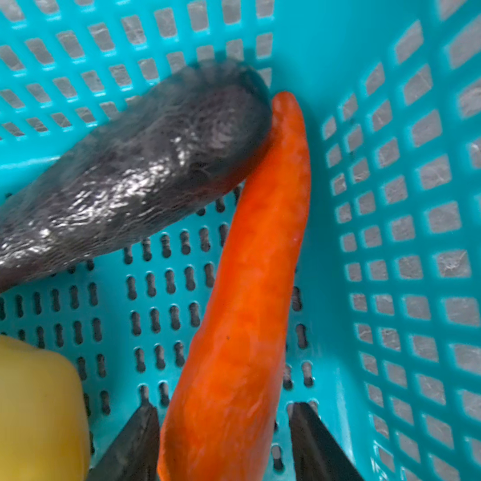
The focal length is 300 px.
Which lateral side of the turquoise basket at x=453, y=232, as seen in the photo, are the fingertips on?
Left.
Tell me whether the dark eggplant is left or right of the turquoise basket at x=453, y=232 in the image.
Left.
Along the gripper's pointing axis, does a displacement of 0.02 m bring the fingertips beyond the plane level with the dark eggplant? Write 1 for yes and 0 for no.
0
